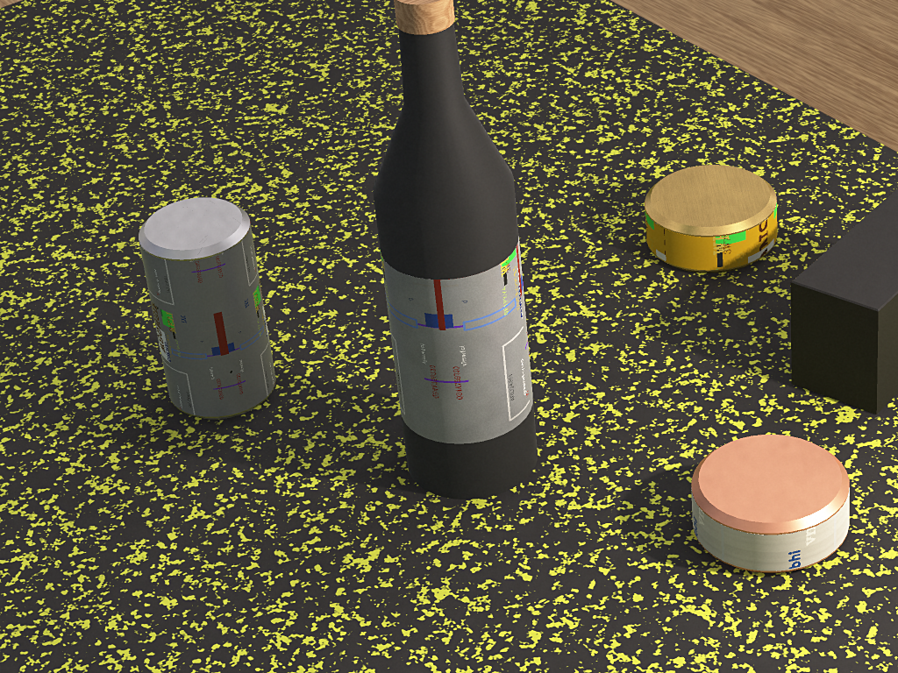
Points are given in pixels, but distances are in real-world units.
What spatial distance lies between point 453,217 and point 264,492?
0.23 metres

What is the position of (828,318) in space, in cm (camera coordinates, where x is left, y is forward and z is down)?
(-21.8, 134.0, -1.0)

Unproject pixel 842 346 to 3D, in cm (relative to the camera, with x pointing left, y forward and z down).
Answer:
(-22.7, 134.4, 0.6)

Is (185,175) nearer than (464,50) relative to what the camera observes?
Yes

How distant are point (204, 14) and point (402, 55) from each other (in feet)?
2.30

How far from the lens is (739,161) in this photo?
160.3cm

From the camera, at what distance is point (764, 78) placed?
314.4 centimetres

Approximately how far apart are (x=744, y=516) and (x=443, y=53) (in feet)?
0.96

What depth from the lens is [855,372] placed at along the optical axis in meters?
1.35

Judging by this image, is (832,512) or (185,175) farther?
(185,175)

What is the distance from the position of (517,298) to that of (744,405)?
0.591 feet

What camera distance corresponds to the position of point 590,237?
1.54m

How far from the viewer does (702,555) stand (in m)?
1.26

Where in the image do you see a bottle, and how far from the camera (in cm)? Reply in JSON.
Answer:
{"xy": [452, 276], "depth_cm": 123.8}

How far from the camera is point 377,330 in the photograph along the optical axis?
1.47 m

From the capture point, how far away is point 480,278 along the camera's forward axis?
1.24 metres

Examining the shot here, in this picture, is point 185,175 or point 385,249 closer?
point 385,249

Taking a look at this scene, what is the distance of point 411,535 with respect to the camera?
1302 mm
